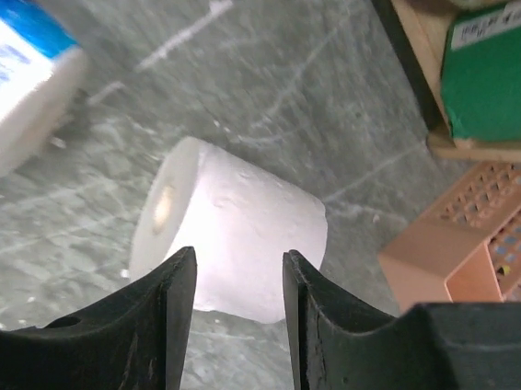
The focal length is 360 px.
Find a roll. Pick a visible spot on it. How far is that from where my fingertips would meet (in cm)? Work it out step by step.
Where the fingertips would meet: pixel (246, 251), depth ≈ 14.9 cm
Roll: pixel (213, 203), depth ≈ 20.4 cm
Ahead = object depth - fingertip depth = 20.4 - 14.9 = 5.5 cm
Right of the fingertips ≈ -2.0 cm
Down from the fingertips ≈ -2.1 cm
Total distance = √(ahead² + right² + down²) = √(5.5² + (-2.0)² + (-2.1)²) = 6.2 cm
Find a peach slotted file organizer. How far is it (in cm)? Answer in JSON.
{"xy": [472, 247], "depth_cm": 34.5}
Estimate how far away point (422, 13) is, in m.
0.292
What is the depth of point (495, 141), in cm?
33.1
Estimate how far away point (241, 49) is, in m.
0.304
